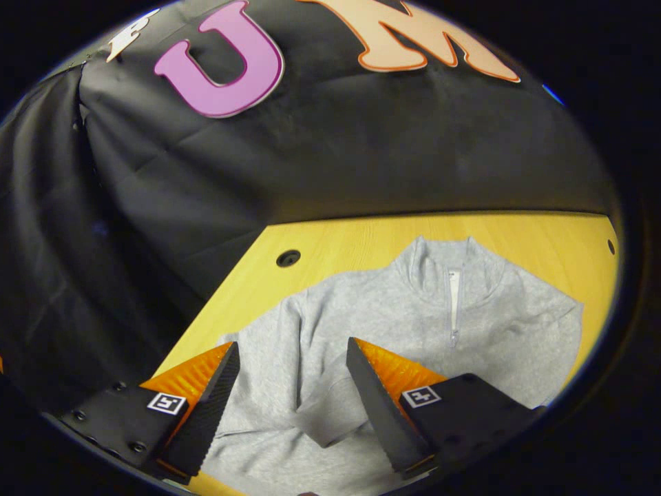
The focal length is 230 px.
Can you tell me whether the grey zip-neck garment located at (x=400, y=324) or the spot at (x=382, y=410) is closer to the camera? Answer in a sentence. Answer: Of the two, the grey zip-neck garment located at (x=400, y=324) and the spot at (x=382, y=410), the one nearest the camera is the spot at (x=382, y=410).
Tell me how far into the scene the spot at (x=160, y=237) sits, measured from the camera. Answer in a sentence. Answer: Seen from the camera, the spot at (x=160, y=237) lies at a depth of 505 mm.
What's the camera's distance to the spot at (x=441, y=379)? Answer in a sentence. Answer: The spot at (x=441, y=379) sits 86 mm from the camera.
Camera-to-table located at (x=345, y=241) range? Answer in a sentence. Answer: The distance between the lens and the table located at (x=345, y=241) is 452 mm.
